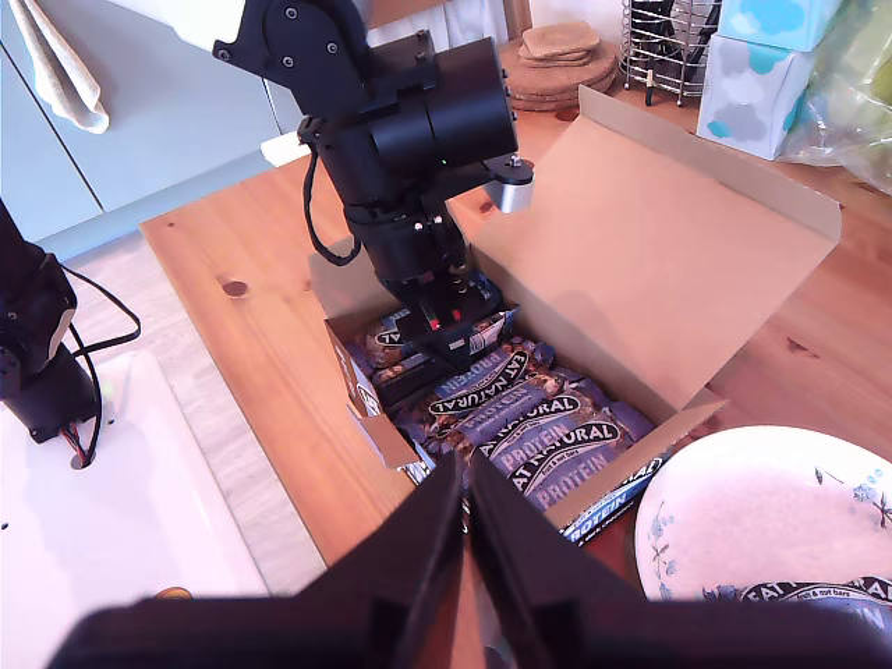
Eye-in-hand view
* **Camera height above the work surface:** 415 millimeters
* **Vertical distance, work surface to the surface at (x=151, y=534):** 0 millimeters
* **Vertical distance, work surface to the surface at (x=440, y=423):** 50 millimeters
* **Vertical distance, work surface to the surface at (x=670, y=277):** 119 millimeters
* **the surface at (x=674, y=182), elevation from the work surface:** 150 millimeters
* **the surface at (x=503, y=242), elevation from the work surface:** 97 millimeters
